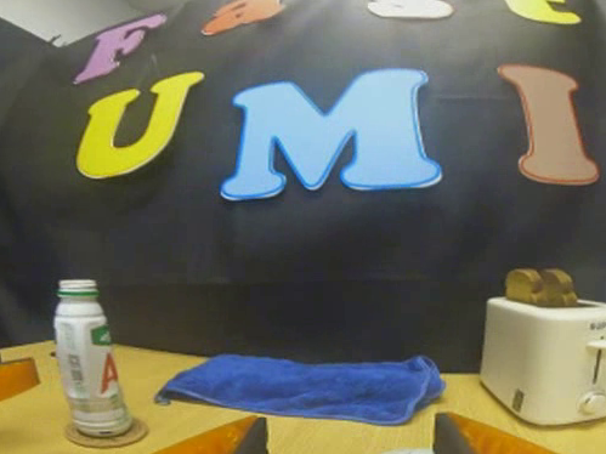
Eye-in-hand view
pixel (x=69, y=147) depth value = 76.6 centimetres
pixel (x=522, y=301) or pixel (x=33, y=304) farther away = pixel (x=33, y=304)
pixel (x=186, y=257) distance from viewpoint = 65.4 centimetres
estimated 3D distance, pixel (x=186, y=257) to pixel (x=522, y=301) = 56.0 centimetres
farthest of pixel (x=125, y=435) and pixel (x=516, y=162) = pixel (x=516, y=162)
3D distance between pixel (x=69, y=147) and pixel (x=125, y=435) = 80.2 centimetres
